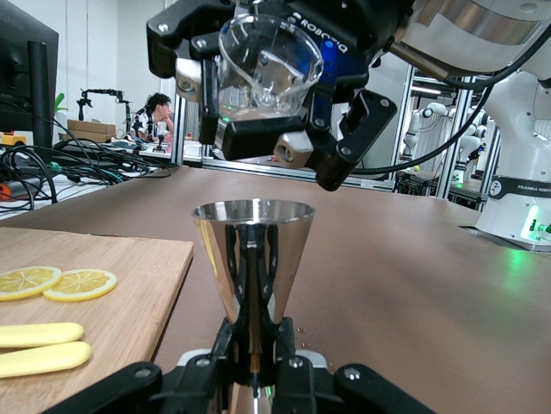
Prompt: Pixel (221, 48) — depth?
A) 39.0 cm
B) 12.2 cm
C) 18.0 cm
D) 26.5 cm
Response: C)

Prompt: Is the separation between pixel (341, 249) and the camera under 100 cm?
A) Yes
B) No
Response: A)

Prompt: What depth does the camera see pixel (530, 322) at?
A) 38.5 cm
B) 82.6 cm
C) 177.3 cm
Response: A)

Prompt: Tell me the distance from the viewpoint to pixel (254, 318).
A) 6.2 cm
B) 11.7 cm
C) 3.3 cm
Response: B)

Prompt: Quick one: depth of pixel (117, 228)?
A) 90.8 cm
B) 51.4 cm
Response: B)

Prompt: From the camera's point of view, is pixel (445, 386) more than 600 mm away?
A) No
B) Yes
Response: A)

